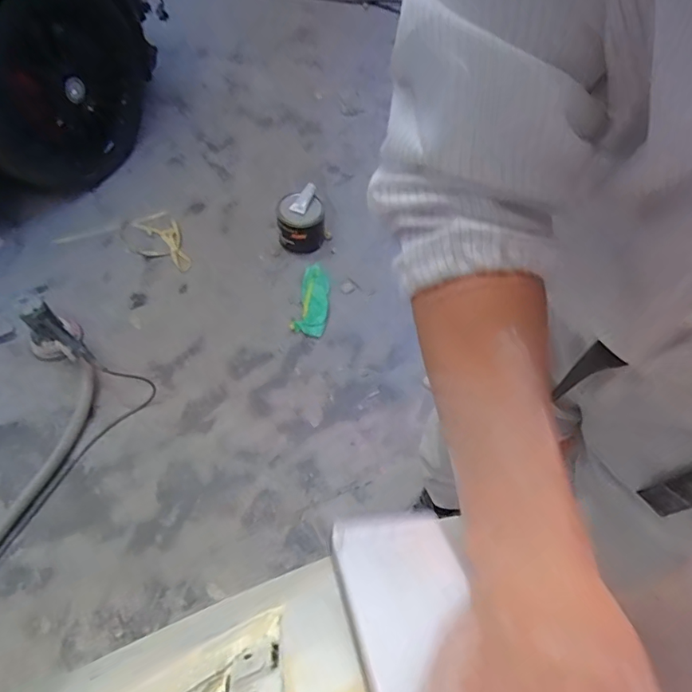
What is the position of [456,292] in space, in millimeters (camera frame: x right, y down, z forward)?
(60, -29, 270)

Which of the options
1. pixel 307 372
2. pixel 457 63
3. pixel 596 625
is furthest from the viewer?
pixel 307 372

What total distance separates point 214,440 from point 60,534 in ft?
1.303

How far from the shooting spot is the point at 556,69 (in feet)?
0.751

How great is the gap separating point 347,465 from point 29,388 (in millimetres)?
874

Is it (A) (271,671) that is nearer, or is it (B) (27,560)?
(A) (271,671)

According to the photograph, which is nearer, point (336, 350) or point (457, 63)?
point (457, 63)

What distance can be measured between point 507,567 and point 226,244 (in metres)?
1.543

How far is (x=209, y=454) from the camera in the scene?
4.104 feet

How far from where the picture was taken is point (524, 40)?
22.6 centimetres

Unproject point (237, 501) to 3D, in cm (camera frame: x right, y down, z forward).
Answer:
(-26.1, 37.7, 120.2)

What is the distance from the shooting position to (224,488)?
1.213 metres

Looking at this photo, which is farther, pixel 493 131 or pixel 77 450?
pixel 77 450

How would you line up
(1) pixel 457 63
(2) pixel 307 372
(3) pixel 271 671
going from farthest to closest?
(2) pixel 307 372, (3) pixel 271 671, (1) pixel 457 63

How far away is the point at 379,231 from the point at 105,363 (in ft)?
3.163

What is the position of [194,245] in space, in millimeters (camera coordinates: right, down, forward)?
(-478, -316, 1572)

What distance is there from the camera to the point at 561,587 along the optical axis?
0.728ft

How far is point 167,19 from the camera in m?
1.753

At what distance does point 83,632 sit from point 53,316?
0.771 metres

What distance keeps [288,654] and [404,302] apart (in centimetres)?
135.2

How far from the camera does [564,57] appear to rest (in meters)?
0.226

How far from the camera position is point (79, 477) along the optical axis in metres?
1.202

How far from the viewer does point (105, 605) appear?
3.545ft
